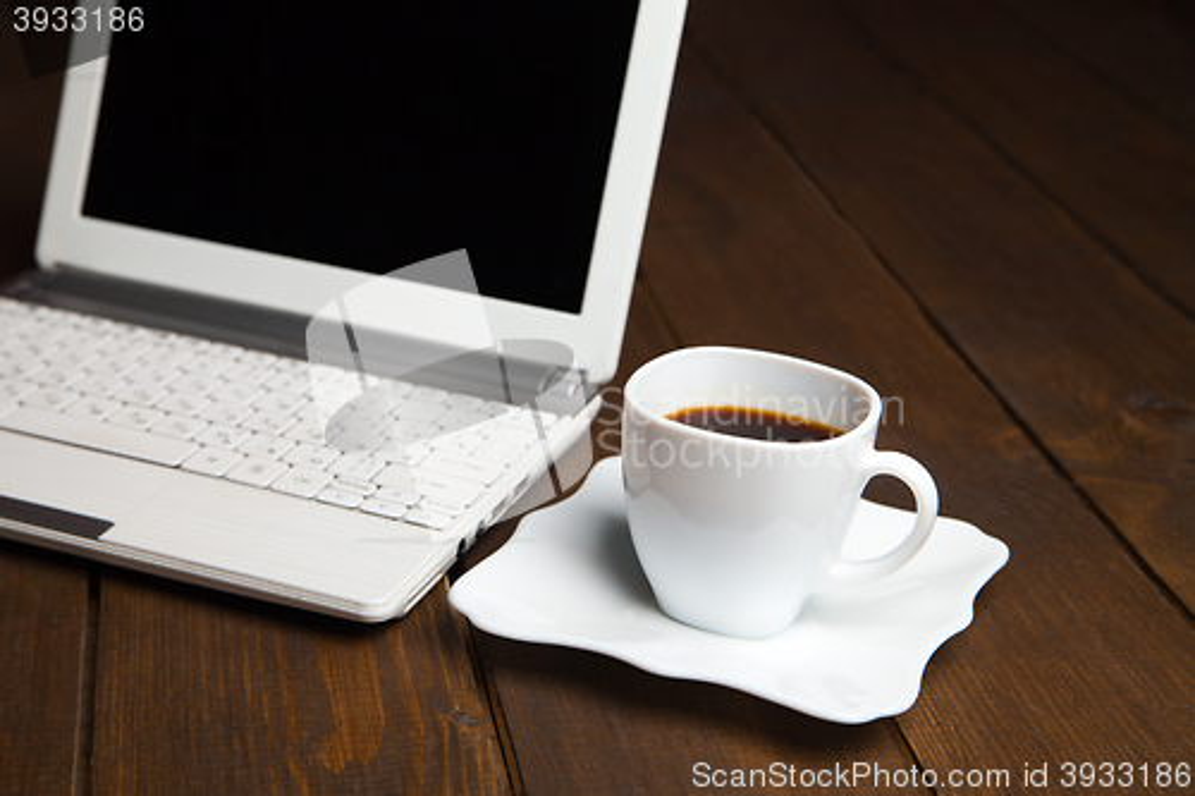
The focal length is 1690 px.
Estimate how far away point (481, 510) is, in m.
0.54
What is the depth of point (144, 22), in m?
0.67
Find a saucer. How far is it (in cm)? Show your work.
Position in the image: (789, 665)
Endpoints: (460, 584), (961, 627)
Apparent size = sqrt((961 - 460)^2 + (627 - 584)^2) = 503 px
Physical size ≈ 14.8 cm
Depth = focal length * physical size / apparent size = 1690 * 14.8 / 503 = 49.7 cm
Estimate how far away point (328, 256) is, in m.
0.65
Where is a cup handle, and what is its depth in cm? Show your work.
Position in the image: (918, 527)
Endpoints: (861, 584), (916, 460)
Apparent size = sqrt((916 - 861)^2 + (584 - 460)^2) = 136 px
Physical size ≈ 3.9 cm
Depth = focal length * physical size / apparent size = 1690 * 3.9 / 136 = 48.5 cm
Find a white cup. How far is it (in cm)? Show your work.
Position in the image: (754, 491)
Endpoints: (624, 407), (890, 572)
Apparent size = sqrt((890 - 624)^2 + (572 - 407)^2) = 313 px
Physical size ≈ 8.9 cm
Depth = focal length * physical size / apparent size = 1690 * 8.9 / 313 = 48.1 cm
